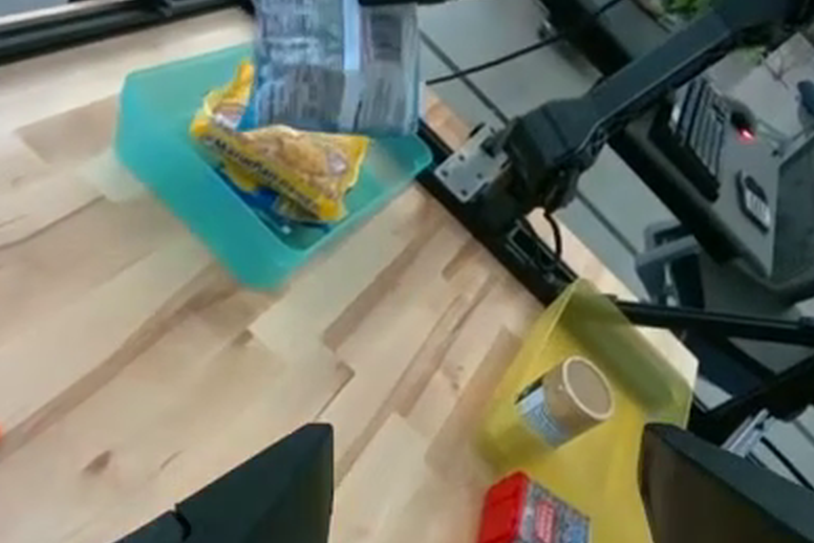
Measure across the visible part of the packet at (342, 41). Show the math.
True span: about 9.4 cm
Edge pixels: (254, 41), (418, 41)
Span in pixels = 418 - 254 = 164 px
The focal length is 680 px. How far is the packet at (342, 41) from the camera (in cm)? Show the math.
Depth = focal length * true span / span in pixels = 680 * 9.4 / 164 = 39.0 cm
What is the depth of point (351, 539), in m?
0.483
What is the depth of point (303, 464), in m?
0.088
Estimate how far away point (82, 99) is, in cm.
54.2
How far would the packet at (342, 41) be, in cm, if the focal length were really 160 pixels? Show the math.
Depth = focal length * true span / span in pixels = 160 * 9.4 / 164 = 9.2 cm
